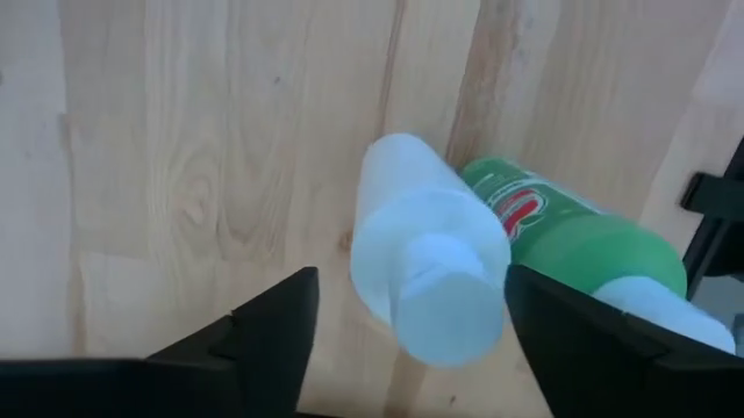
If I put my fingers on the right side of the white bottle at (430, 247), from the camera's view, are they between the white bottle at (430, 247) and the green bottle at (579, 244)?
yes
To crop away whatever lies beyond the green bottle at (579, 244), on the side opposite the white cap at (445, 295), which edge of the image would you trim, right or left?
right
